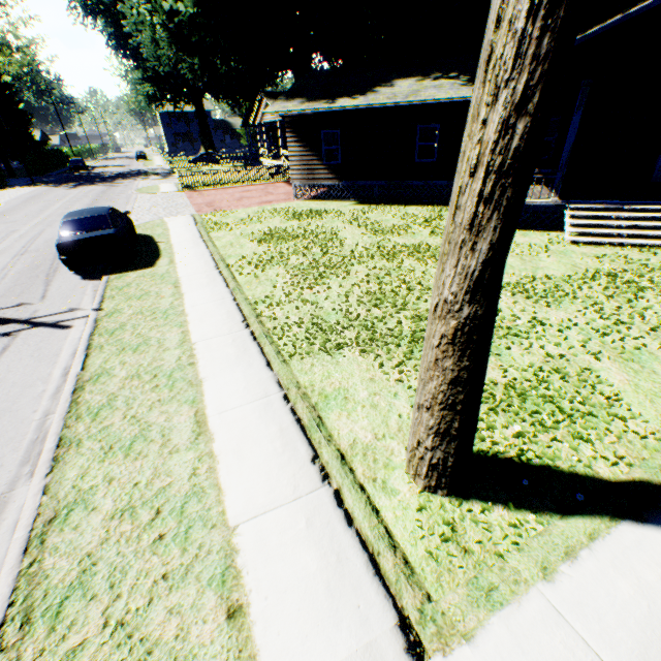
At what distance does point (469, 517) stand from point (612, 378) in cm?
371

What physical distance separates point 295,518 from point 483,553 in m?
1.90

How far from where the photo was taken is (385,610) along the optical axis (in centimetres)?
281

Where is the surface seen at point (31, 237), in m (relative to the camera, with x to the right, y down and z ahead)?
(-13.85, -4.33, 15.30)

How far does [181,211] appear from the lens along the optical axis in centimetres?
1878

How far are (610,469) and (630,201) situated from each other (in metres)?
11.2

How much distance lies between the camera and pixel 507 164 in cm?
207

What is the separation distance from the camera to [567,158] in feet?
35.8

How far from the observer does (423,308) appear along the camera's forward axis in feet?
24.9

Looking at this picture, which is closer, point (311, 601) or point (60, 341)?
point (311, 601)

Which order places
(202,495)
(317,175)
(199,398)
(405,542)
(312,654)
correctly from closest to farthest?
1. (312,654)
2. (405,542)
3. (202,495)
4. (199,398)
5. (317,175)

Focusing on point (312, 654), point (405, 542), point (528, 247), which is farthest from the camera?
point (528, 247)

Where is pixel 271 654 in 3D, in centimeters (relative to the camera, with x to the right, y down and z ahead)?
(-47, 256, 261)

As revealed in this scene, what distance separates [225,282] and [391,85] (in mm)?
14289

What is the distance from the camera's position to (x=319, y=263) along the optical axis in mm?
10359

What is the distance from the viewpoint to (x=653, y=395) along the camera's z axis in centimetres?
492

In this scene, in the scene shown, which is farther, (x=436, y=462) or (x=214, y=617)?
(x=436, y=462)

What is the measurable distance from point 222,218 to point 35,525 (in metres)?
15.5

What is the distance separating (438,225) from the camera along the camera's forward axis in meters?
13.4

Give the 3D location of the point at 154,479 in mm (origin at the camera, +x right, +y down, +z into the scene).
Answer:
(-2128, 1804, 3994)

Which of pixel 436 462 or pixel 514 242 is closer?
pixel 436 462

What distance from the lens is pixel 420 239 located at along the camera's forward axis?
12180 millimetres

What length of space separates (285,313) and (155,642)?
19.1 ft
